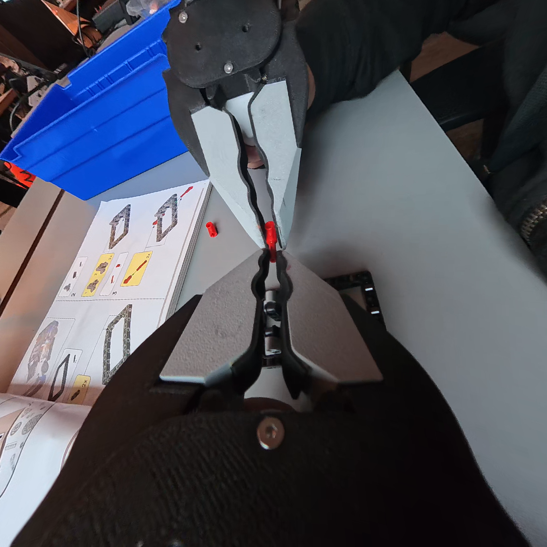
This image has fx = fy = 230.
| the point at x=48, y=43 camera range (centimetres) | 61.2 |
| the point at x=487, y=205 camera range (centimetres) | 15.3 |
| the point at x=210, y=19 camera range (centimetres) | 13.7 |
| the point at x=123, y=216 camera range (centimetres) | 31.3 |
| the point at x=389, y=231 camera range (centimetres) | 17.1 |
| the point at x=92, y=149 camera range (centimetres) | 31.5 |
